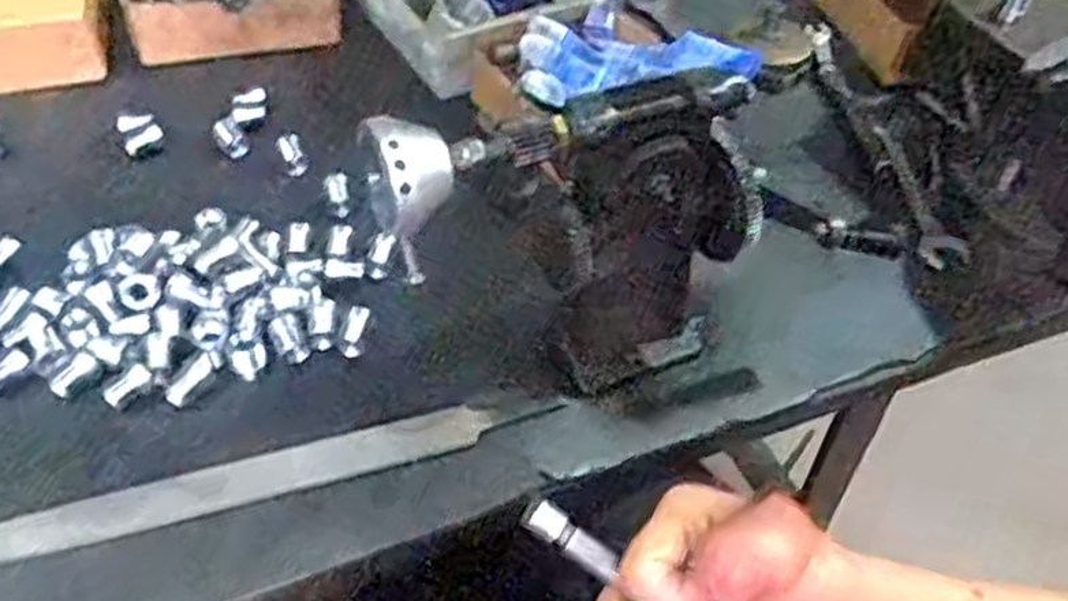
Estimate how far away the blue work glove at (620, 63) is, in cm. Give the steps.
Endpoints: (518, 62), (762, 62)
Real size ≈ 18.4 cm
Apparent size = 762 - 518 = 244 px
Focal length ≈ 950 px
Depth = focal length · real size / apparent size = 950 · 18.4 / 244 = 71.6 cm
